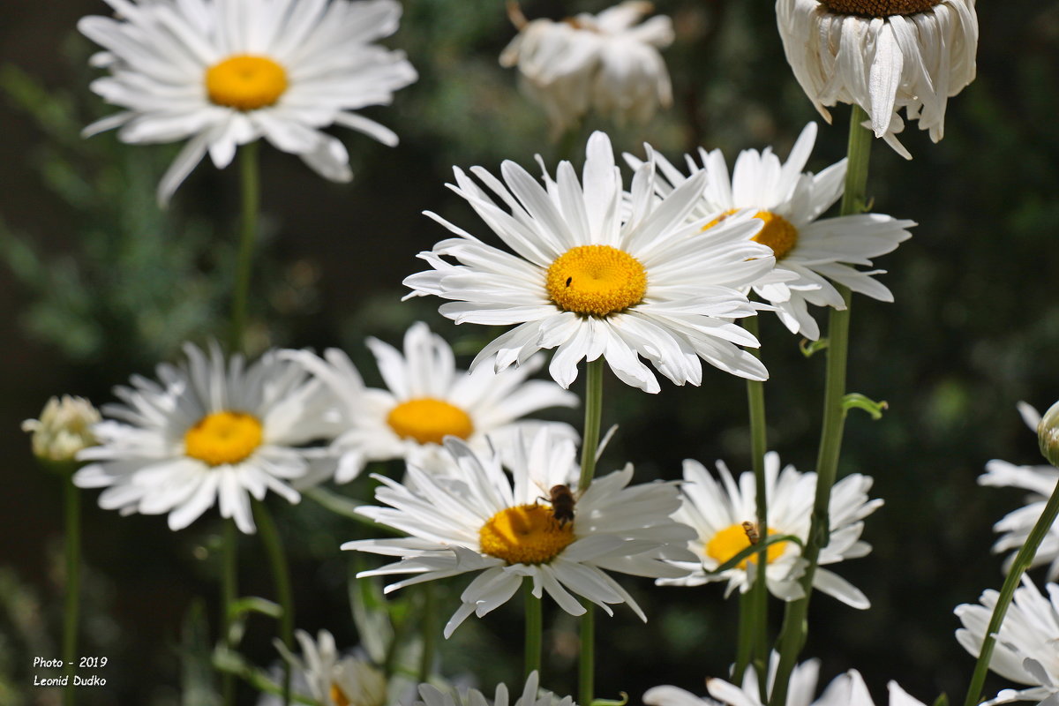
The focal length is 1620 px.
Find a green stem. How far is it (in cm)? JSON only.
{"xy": [245, 242], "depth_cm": 43.2}
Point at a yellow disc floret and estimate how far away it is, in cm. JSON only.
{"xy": [597, 281], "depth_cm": 33.0}
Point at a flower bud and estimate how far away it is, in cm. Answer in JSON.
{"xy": [63, 429], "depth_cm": 41.0}
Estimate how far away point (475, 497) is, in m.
0.349
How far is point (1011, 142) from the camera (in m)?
0.588
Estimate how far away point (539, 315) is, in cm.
32.3
